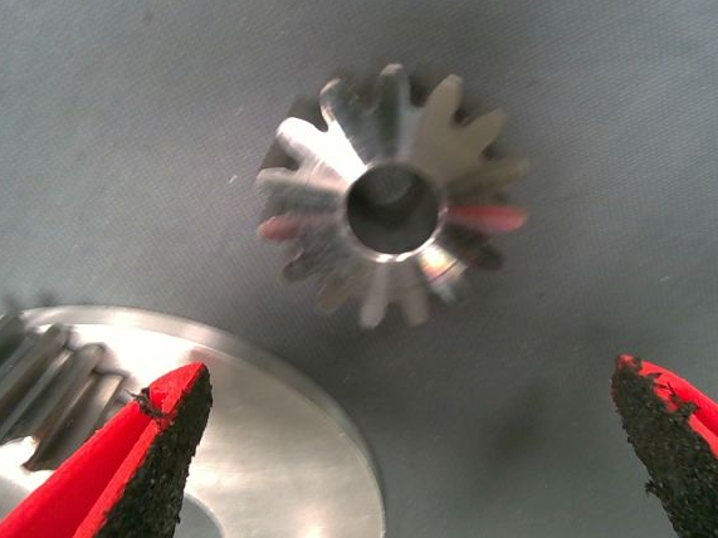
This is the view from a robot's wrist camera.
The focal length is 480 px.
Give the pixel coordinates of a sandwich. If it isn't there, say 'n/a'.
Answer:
n/a
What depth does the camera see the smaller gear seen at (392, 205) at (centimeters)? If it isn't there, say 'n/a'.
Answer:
8.8 cm
